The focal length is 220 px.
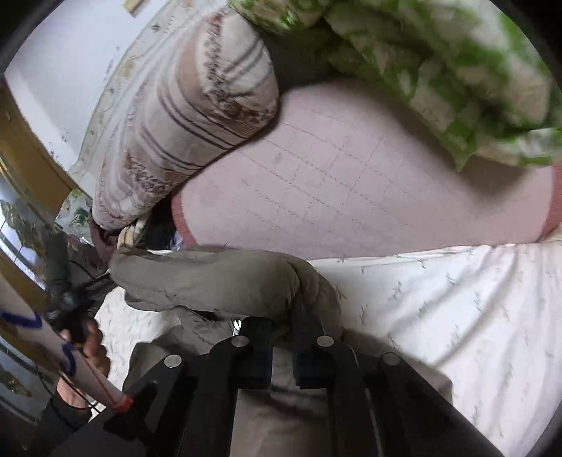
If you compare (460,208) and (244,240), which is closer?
(460,208)

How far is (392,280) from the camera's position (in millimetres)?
248

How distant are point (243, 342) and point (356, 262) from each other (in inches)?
9.57

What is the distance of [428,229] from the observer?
21.5cm

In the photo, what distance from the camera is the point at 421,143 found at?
0.584 ft

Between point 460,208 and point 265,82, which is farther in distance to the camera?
point 265,82

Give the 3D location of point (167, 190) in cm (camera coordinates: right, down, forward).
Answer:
(-22.7, -10.5, 39.1)

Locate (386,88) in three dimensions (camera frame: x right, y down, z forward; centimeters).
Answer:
(12.5, -17.7, 17.9)

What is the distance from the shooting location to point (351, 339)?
0.23 meters

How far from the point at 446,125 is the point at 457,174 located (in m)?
0.07

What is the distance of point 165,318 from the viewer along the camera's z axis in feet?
1.36

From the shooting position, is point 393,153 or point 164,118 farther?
point 164,118

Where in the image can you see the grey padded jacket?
[218, 278]

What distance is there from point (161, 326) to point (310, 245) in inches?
14.77

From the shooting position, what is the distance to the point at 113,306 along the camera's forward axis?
0.59 meters

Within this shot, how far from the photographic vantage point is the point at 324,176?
0.819 ft

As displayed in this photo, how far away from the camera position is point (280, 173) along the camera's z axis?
27.7cm

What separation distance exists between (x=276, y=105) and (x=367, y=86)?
126 mm

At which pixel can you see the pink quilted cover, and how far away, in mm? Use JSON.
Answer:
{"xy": [351, 183], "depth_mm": 236}
